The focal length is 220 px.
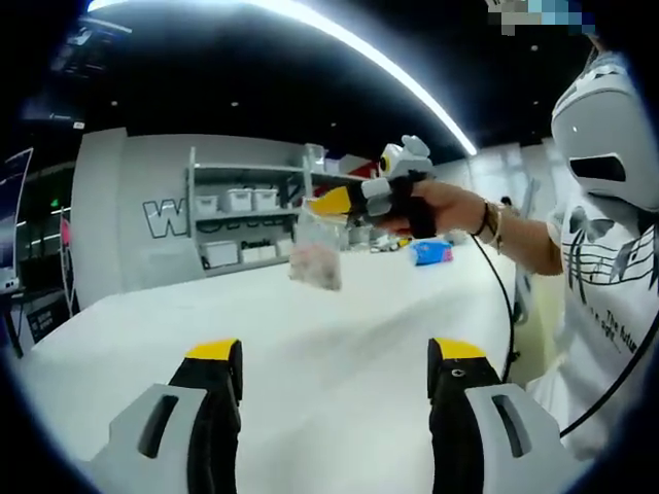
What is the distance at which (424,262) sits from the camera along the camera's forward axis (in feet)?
2.25

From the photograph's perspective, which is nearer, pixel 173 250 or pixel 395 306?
pixel 395 306

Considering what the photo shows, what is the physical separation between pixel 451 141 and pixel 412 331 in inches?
203.37

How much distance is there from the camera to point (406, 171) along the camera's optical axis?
0.28 metres

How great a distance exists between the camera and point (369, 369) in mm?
184

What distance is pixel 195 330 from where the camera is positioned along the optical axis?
0.31 metres

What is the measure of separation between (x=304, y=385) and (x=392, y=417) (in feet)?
0.29

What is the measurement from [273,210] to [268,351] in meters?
2.40

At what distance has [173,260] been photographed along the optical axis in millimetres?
1111

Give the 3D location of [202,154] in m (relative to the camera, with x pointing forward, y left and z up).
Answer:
(2.416, 1.810, 1.273)

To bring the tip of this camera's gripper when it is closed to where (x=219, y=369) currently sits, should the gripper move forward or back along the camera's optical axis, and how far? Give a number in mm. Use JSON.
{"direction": "back", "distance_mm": 52}

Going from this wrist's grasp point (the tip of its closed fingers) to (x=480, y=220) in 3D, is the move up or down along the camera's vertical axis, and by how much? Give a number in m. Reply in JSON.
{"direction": "up", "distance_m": 0.087}

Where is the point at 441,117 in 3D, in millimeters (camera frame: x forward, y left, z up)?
(2633, -1645, 1991)

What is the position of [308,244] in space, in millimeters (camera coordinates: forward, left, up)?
(246, 29, 3)

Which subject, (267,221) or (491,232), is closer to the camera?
(491,232)

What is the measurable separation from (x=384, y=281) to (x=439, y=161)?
5.28 meters

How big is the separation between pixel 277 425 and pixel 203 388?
97 mm

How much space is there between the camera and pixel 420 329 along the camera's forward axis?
0.817 feet

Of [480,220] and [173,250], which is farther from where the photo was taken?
[173,250]

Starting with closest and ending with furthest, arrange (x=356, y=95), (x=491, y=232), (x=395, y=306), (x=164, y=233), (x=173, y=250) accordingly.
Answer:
(x=491, y=232) < (x=395, y=306) < (x=173, y=250) < (x=164, y=233) < (x=356, y=95)

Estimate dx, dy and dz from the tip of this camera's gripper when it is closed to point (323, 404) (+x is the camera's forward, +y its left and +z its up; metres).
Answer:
(0.016, 0.005, -0.074)

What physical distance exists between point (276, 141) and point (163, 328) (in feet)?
11.32

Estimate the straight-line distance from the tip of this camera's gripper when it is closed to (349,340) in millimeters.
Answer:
147

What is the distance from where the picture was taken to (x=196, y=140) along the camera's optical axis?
233.6cm

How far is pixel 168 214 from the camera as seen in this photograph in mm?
2132

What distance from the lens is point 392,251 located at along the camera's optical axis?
48.96 inches

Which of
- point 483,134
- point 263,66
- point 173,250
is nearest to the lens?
point 173,250
